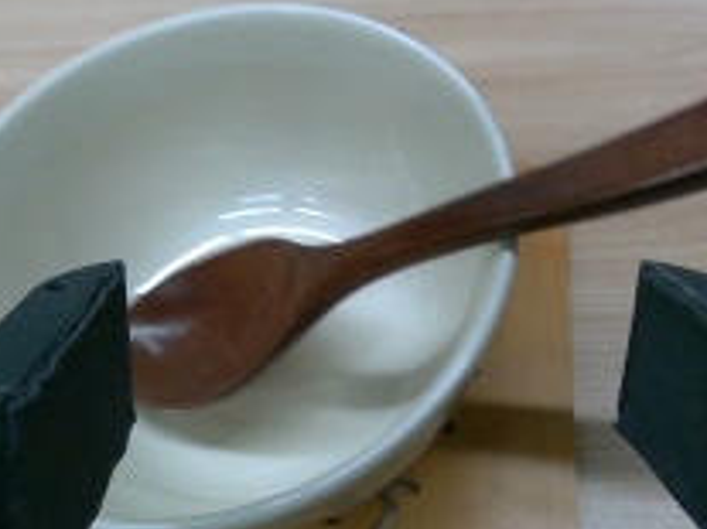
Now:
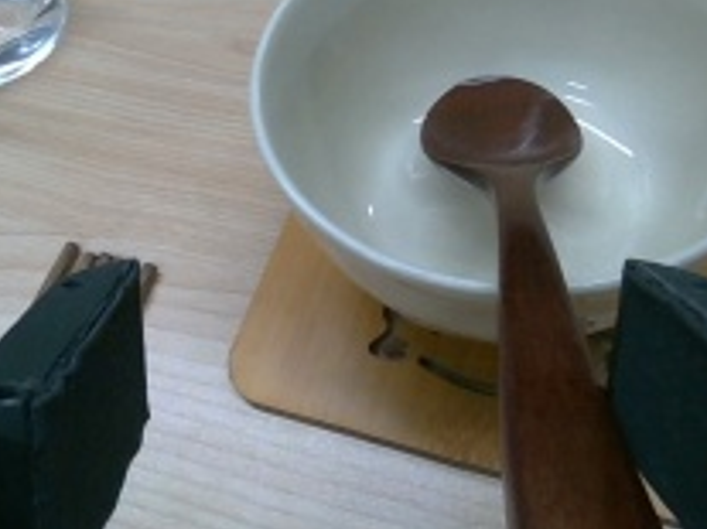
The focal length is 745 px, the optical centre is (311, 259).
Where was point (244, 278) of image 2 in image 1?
out of view
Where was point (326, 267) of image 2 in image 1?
hidden
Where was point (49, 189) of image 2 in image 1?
out of view
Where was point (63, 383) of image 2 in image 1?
on the gripper
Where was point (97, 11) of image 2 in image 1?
out of view
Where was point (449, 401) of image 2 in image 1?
out of view
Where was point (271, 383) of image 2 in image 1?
out of view
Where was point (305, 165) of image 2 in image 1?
out of view
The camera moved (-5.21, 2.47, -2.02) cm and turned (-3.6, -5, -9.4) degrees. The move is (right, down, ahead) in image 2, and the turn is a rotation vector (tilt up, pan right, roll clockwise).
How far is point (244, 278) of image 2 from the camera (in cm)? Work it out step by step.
In image 1: out of view, so can't triangulate
Estimated depth ≈ 22.7 cm
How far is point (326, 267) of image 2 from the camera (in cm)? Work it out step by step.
In image 1: hidden, so can't triangulate
Estimated depth ≈ 22.0 cm
